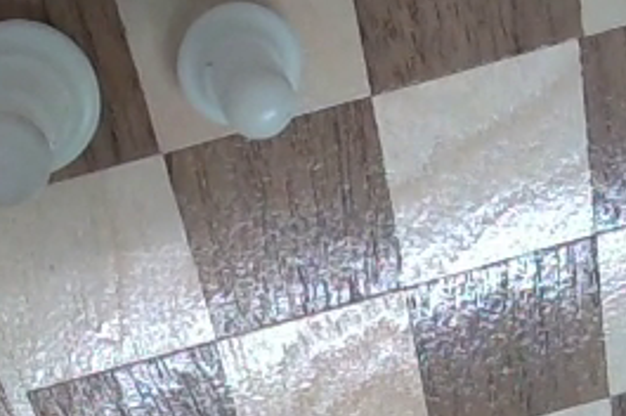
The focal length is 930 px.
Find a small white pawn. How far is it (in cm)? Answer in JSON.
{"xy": [237, 55], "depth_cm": 11.1}
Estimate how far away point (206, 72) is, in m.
0.114
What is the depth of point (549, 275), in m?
0.141
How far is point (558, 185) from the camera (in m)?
0.134
